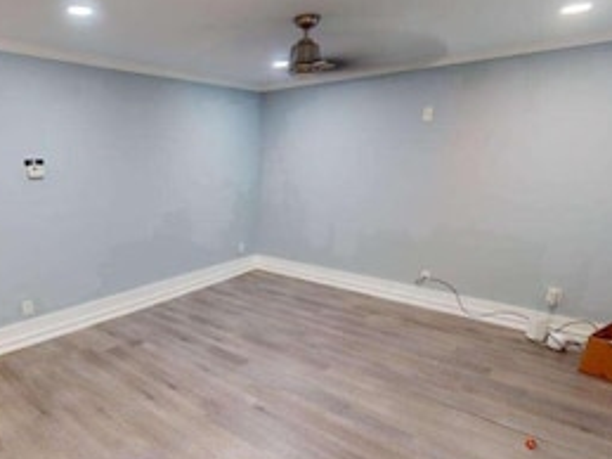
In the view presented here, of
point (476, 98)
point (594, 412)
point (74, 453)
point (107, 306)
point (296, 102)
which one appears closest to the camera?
point (74, 453)

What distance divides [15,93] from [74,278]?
158cm

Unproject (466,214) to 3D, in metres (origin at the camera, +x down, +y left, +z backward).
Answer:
(-0.09, -1.29, -4.51)

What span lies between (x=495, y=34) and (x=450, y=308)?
92.0 inches

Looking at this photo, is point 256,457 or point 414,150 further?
point 414,150

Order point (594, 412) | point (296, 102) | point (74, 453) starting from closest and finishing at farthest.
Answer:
point (74, 453)
point (594, 412)
point (296, 102)

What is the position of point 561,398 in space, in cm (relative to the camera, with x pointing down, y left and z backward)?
(110, -147, -316)

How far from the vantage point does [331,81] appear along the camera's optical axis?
4976mm

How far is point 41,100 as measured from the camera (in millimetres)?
3022

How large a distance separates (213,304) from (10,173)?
7.53 feet

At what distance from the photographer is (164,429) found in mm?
2221

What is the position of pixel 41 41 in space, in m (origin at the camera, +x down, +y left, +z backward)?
(-1.39, 2.00, -2.85)

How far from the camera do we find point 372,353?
11.5 feet

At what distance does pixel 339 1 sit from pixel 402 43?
121cm

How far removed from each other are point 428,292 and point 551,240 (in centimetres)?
106

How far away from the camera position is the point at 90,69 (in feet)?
11.2

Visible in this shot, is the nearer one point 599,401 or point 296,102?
point 599,401

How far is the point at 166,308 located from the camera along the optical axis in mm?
4044

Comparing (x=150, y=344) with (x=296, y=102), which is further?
(x=296, y=102)

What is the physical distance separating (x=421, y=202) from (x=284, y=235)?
1630 millimetres

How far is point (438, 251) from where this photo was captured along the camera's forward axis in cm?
464

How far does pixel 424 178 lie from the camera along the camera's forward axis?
4639 millimetres

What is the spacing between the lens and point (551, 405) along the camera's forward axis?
3.05 m
